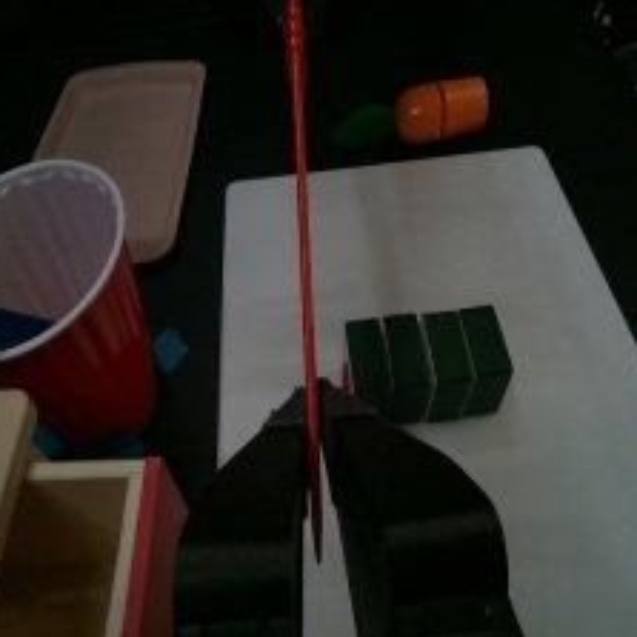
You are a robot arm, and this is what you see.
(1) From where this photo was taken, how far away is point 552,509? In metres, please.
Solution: 0.264
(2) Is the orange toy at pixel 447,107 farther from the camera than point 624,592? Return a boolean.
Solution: true
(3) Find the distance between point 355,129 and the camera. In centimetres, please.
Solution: 44.0
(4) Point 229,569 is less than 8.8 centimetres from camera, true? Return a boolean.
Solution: true
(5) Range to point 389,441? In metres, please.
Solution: 0.097
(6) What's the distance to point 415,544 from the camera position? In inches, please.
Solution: 2.8
